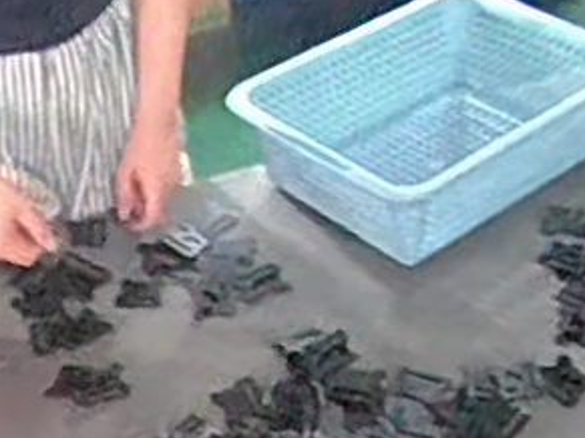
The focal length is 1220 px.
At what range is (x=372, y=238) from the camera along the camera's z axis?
1341 millimetres

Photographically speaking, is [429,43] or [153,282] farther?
[429,43]

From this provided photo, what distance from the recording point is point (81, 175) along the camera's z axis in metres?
1.360

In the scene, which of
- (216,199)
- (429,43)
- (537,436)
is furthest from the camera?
(429,43)

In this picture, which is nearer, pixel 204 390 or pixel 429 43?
pixel 204 390

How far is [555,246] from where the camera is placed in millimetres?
1354

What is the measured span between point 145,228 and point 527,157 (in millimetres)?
438

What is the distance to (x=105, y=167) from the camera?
1365mm

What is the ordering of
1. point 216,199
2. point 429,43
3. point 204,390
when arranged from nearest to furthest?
point 204,390
point 216,199
point 429,43

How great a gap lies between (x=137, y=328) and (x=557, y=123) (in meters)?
0.524

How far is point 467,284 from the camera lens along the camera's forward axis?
1283mm

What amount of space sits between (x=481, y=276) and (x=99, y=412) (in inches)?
16.80

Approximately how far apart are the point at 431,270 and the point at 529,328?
0.422 feet

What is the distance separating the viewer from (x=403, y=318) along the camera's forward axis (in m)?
1.226

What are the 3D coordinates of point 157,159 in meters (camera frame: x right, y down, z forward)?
(-0.154, -0.068, 1.394)

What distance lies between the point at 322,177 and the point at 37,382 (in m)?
0.384

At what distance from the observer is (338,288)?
128.4cm

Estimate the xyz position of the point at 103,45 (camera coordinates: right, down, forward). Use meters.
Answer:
(-0.203, -0.187, 1.316)

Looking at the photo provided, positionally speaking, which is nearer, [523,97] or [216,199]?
[216,199]

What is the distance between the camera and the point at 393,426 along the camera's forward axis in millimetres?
1101

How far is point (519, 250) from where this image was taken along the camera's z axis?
1343mm

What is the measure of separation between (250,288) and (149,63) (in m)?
0.294

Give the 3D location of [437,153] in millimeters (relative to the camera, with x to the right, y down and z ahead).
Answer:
(188, -85, 1582)
